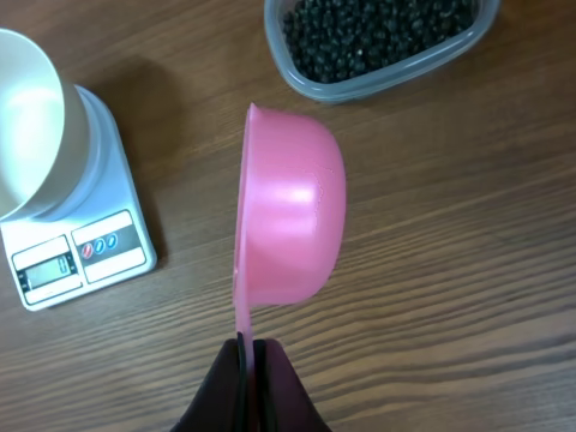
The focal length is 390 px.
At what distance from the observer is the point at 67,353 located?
378 mm

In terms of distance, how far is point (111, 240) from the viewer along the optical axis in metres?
0.359

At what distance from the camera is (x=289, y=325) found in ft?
1.156

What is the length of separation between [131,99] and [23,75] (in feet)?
0.324

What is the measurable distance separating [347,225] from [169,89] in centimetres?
22.3

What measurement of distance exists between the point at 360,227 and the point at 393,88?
0.421ft

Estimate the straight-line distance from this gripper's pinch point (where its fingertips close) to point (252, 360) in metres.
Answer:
0.014

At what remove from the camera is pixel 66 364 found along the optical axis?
37.7cm

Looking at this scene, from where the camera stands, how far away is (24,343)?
0.385 metres

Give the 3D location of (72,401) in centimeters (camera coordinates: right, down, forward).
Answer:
(-21.8, 18.8, 37.3)

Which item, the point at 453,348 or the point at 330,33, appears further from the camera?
the point at 453,348

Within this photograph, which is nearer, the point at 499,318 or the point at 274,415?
the point at 274,415

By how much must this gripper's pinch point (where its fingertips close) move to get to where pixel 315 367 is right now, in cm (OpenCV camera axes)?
(3.2, 9.9, 25.3)

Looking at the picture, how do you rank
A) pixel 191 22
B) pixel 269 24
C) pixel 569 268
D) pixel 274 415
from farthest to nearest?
pixel 191 22 > pixel 569 268 > pixel 269 24 > pixel 274 415

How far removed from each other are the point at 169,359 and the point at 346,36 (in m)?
0.326

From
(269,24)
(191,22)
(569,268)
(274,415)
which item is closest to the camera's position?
(274,415)

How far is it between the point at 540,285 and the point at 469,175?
103mm

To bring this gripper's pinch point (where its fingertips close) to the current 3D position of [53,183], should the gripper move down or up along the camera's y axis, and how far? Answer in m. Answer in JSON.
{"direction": "up", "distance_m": 0.061}

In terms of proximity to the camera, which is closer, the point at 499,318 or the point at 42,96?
the point at 499,318

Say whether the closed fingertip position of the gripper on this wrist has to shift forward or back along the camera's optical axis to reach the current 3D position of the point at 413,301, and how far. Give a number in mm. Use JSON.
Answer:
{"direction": "forward", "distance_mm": 247}

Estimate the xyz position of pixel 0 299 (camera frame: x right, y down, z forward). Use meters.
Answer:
(-0.312, 0.091, 0.392)

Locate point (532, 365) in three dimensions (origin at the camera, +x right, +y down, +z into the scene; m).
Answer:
(0.193, 0.119, 0.327)

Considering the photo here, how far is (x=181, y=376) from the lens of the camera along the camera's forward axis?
36.1 cm

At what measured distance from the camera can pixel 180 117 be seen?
0.382m

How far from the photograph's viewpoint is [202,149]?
37.6 centimetres

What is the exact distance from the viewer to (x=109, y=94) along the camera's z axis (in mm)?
395

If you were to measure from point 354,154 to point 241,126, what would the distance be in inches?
4.31
